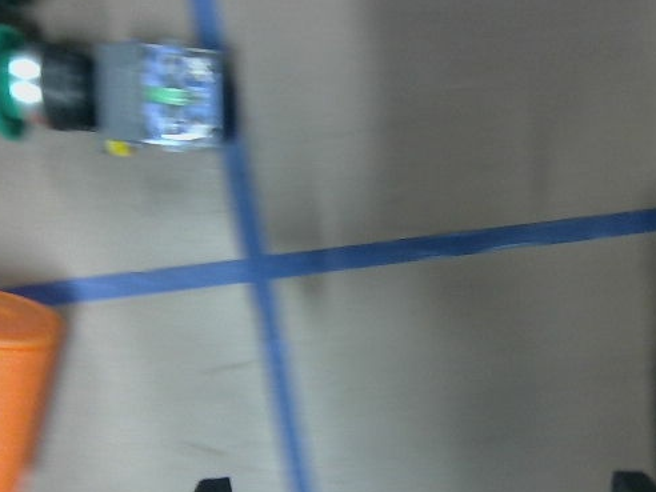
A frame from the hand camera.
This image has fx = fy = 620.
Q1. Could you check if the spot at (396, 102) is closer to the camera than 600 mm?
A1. yes

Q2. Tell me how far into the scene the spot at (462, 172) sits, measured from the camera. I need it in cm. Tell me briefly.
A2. The spot at (462, 172) lies at roughly 25.2 cm from the camera.

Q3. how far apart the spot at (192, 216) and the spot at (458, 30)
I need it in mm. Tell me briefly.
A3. The distance from the spot at (192, 216) to the spot at (458, 30) is 128 mm.

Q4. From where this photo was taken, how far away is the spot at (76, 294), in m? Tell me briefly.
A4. Measured from the camera, the spot at (76, 294) is 0.260 m away.

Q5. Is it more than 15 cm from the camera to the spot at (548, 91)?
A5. yes

